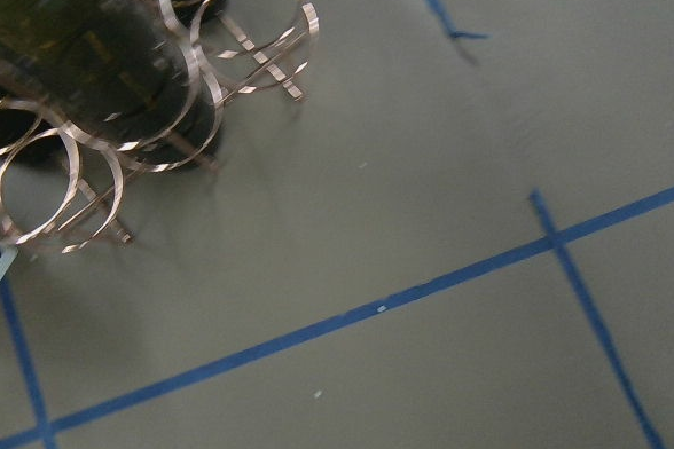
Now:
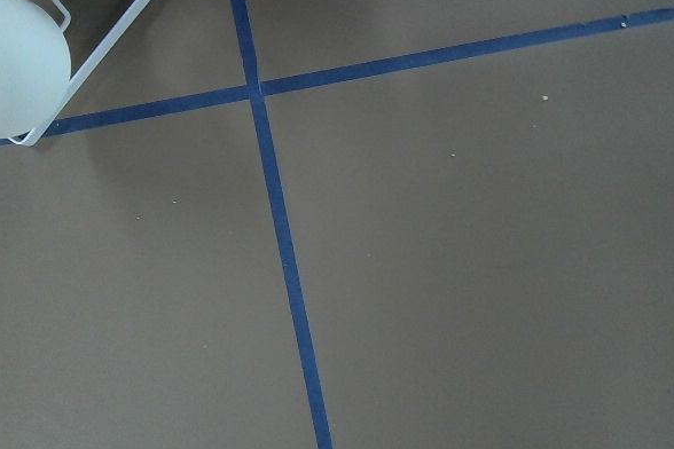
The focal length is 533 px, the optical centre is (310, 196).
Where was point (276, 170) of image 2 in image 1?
out of view
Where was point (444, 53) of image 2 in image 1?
[211, 367]
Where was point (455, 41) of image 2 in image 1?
[221, 354]
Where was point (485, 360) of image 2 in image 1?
out of view
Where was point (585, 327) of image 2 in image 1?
out of view
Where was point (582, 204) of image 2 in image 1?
out of view
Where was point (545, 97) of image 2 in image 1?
[313, 394]
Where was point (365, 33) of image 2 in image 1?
[137, 361]
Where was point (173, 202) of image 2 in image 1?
out of view
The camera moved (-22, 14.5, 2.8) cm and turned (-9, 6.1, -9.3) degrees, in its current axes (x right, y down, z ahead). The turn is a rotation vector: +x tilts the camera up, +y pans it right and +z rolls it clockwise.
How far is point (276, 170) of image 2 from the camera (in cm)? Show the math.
Match in image 1: out of view, so can't triangulate
Depth by eye ≈ 36.0 cm
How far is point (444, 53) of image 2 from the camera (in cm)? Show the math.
Match in image 1: (211, 367)
Lens distortion: small
Without the rotation = (211, 367) rotated by (9, -6.1, 9.3) degrees = (136, 260)
Disparity in x = 136 − 444 = -308 px
Pixels from centre = 136 − 310 = -174 px
Depth = (focal length × move right − pixels from centre × move ahead) ÷ disparity = (533 × (-22) − (-174) × 2.8) ÷ (-308) = (-11726 − (-487.2)) ÷ (-308) = -11238.8 ÷ (-308) = 36.5 cm
